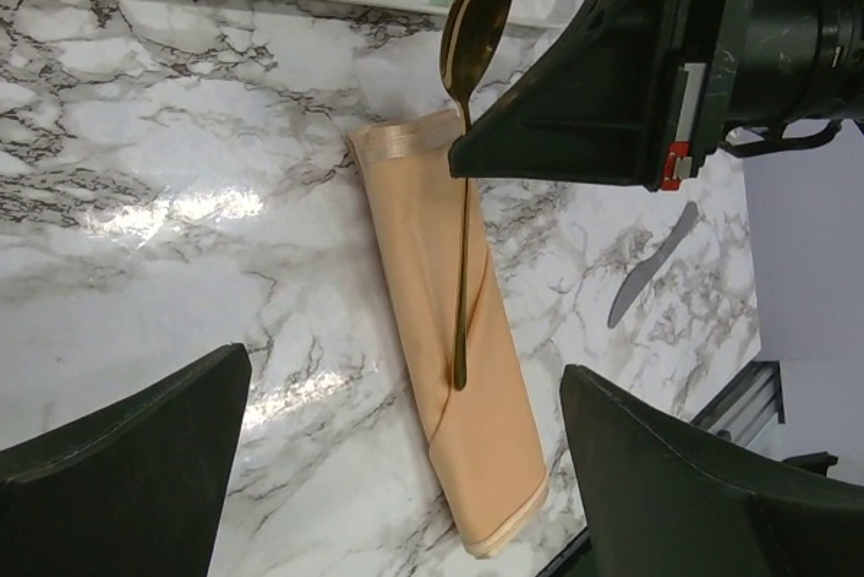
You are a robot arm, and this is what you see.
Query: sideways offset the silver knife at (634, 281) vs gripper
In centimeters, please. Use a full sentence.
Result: The TCP must translate sideways to align with the silver knife at (634, 281), by 19.7 cm to the right.
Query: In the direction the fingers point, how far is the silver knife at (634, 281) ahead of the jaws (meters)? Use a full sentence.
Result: The axial distance from the jaws to the silver knife at (634, 281) is 0.266 m.
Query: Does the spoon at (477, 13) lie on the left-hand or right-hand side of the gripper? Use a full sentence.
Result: In this image, the spoon at (477, 13) sits on the gripper's right.
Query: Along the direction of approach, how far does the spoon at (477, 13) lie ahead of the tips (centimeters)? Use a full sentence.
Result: The spoon at (477, 13) lies ahead of the gripper tips, along the gripper axis, by 14.4 cm.
